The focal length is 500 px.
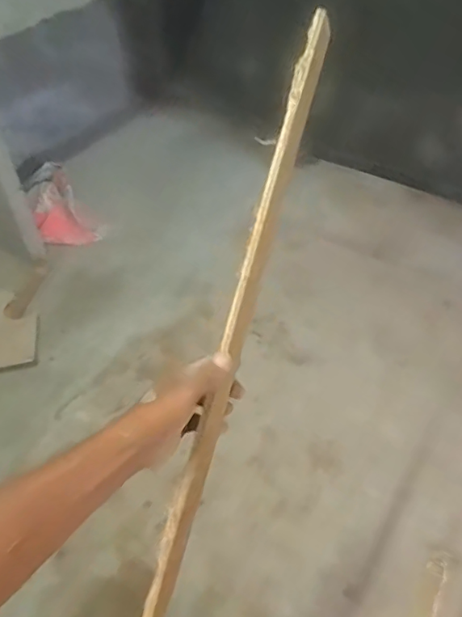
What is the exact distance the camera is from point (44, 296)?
205.7 centimetres

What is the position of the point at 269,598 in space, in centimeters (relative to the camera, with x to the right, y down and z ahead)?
(10.4, 78.4, 131.8)

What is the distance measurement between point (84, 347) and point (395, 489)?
1.155 metres

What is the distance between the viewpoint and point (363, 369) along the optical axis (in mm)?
1835

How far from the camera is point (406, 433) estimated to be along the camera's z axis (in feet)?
5.620

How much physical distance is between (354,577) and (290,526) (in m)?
0.220

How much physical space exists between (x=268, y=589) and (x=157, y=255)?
4.534ft

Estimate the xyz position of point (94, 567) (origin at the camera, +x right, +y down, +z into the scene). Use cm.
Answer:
(-36.1, 68.3, 131.7)

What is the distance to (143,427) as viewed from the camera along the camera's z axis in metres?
0.464

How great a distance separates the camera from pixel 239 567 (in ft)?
4.483

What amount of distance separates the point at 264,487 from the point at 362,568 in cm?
34.7

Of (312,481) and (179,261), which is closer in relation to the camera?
(312,481)

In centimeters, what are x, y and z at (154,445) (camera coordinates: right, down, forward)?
(-7.0, 12.7, 46.6)

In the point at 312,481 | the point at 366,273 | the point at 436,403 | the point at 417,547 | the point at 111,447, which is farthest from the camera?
the point at 366,273

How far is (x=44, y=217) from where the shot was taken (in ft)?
7.469

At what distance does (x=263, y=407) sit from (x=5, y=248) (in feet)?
3.943

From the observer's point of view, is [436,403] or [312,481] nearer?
[312,481]

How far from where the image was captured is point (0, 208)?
1.972 meters

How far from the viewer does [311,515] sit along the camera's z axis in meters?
1.445

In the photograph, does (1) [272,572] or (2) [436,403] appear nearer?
(1) [272,572]

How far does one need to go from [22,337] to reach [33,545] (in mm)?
1622

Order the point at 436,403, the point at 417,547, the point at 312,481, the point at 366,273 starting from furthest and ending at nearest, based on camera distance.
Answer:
the point at 366,273 → the point at 436,403 → the point at 312,481 → the point at 417,547

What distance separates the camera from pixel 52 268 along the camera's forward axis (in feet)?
7.283
